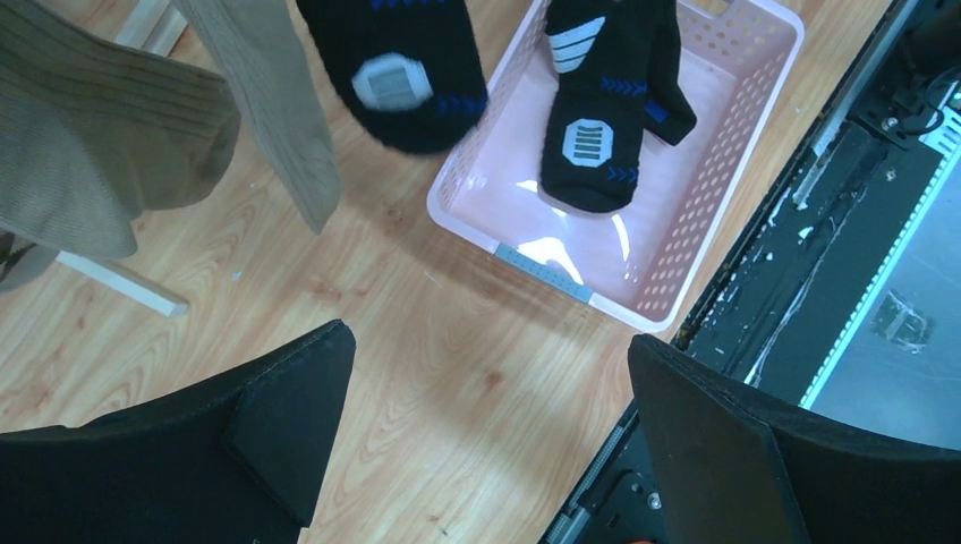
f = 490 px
**From the camera's view, does the black sock at (598, 36) add to the count of things on the gripper's left side?**
No

**Sorting the argyle sock at (672, 119) and the black sock at (598, 36) by pixel row counted from the top, smallest first, which ends up first in the list: the argyle sock at (672, 119) or the black sock at (598, 36)?**
The black sock

**The argyle sock at (672, 119) sits toward which compass direction, west or east, if this photo was taken with the camera level and looking south?**
West

